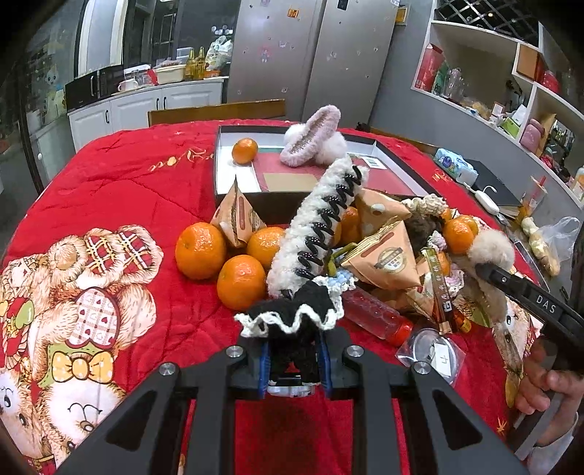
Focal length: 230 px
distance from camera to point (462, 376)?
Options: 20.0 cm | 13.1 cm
13.1 cm

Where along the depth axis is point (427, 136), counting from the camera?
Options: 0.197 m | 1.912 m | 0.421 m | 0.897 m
0.897 m

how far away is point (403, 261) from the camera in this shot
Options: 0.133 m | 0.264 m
0.133 m

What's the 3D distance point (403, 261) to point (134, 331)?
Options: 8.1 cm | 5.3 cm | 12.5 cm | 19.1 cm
19.1 cm

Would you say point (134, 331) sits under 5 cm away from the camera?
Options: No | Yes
No

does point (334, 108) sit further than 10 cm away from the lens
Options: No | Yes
Yes

